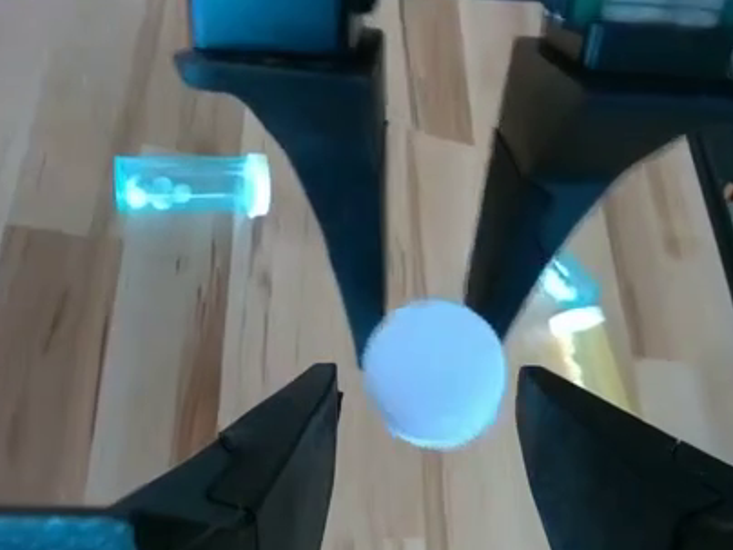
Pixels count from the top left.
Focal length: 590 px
[INFO] the cap seen at (432,374) camera depth: 10 centimeters
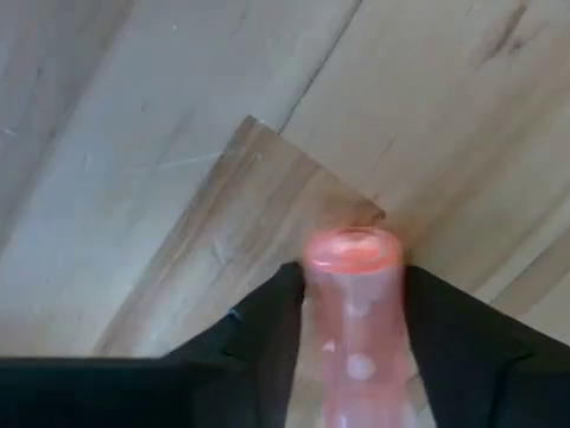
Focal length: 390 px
[INFO] the red-orange bottle seen at (350,310) camera depth: 10 centimeters
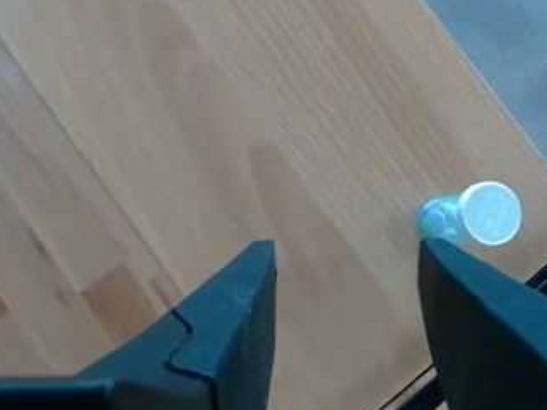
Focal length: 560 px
[INFO] the green bottle seen at (472,216) camera depth: 22 centimeters
